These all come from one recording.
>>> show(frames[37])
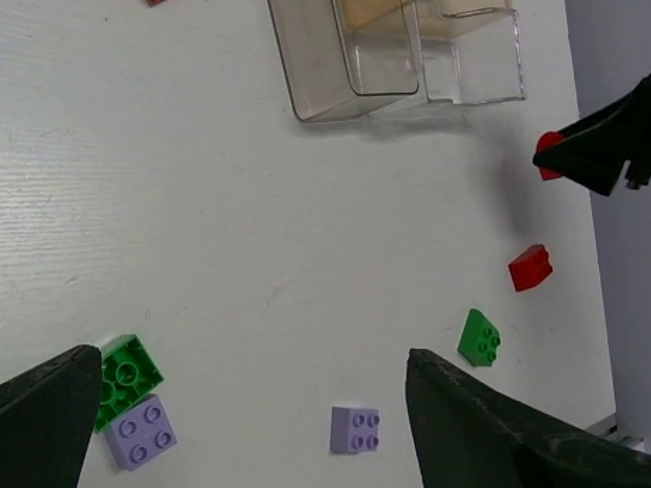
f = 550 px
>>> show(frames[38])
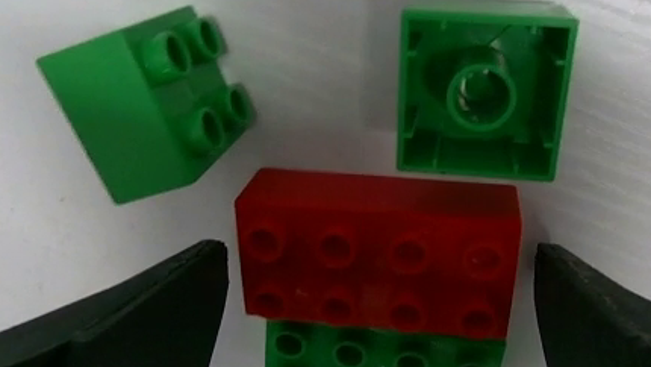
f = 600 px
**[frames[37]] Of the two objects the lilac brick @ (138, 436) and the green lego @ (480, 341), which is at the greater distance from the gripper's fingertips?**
The green lego.

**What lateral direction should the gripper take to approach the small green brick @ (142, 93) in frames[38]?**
Left.

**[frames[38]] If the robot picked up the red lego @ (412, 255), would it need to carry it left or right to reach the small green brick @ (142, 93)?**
Left.

